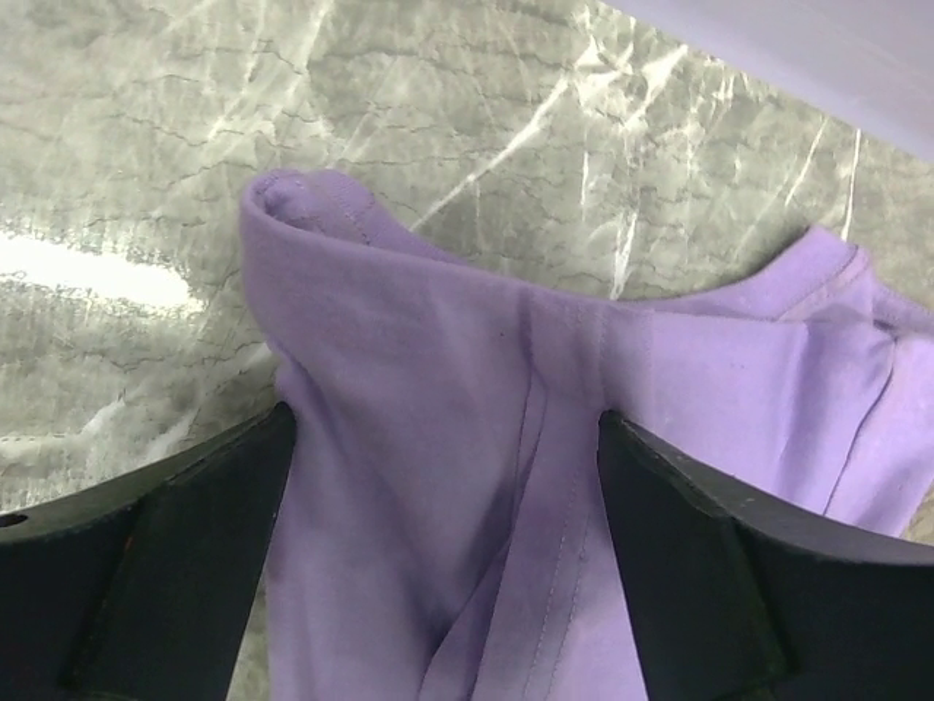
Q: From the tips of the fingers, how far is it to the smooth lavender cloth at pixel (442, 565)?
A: Approximately 4.9 cm
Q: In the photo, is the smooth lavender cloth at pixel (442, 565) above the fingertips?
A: No
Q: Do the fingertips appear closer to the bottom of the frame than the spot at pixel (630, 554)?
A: No
